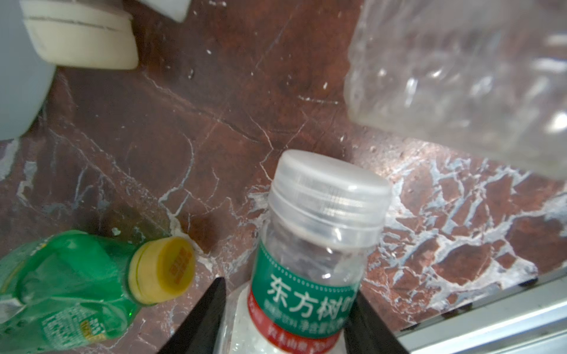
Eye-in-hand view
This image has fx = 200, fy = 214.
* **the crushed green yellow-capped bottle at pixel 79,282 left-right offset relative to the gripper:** left by 4.0 in
